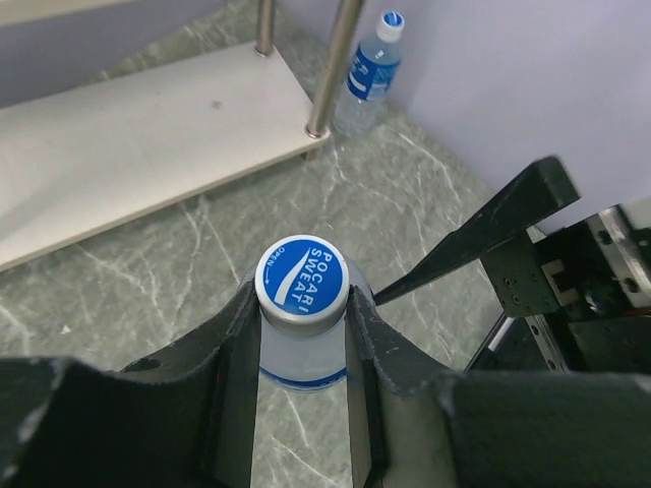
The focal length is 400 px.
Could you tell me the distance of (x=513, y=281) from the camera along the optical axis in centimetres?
21.3

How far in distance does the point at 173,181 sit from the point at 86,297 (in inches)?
7.10

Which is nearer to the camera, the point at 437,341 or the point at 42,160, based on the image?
the point at 42,160

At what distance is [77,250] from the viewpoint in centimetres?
51.0

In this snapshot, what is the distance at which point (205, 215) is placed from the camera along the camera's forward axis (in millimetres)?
561

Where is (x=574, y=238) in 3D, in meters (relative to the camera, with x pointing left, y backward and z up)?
(-0.113, -0.178, 0.004)

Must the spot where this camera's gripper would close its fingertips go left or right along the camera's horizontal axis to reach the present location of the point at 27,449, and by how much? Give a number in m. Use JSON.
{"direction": "left", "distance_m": 0.016}

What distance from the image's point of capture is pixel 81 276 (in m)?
0.500

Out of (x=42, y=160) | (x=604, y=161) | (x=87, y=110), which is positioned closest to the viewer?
(x=42, y=160)

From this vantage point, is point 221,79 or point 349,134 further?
point 349,134

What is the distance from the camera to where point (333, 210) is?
1.983 feet

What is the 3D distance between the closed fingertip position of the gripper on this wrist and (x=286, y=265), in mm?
26

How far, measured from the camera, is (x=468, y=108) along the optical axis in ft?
2.112

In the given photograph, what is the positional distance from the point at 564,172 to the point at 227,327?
0.132 meters

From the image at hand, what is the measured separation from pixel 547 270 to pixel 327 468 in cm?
19.1

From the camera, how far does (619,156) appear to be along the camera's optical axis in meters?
0.535

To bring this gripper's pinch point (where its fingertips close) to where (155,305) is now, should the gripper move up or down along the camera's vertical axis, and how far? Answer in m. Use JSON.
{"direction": "down", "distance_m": 0.057}

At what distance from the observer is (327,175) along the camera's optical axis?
62.5 centimetres

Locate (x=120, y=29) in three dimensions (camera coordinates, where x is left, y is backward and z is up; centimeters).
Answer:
(30.4, -58.7, 32.3)

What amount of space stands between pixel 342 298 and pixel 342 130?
57.3 centimetres

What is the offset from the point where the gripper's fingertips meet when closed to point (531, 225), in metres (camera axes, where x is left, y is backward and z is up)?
(-0.090, -0.011, 0.026)

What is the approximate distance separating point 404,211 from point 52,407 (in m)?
0.619

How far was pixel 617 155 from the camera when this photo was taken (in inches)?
21.11

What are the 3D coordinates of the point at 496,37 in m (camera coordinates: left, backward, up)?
(-0.237, -0.540, 0.287)

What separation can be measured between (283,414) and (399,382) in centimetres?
2.0

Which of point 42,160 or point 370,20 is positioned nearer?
point 42,160

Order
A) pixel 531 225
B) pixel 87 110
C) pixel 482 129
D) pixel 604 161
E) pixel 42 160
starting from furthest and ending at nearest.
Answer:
pixel 482 129, pixel 604 161, pixel 87 110, pixel 42 160, pixel 531 225
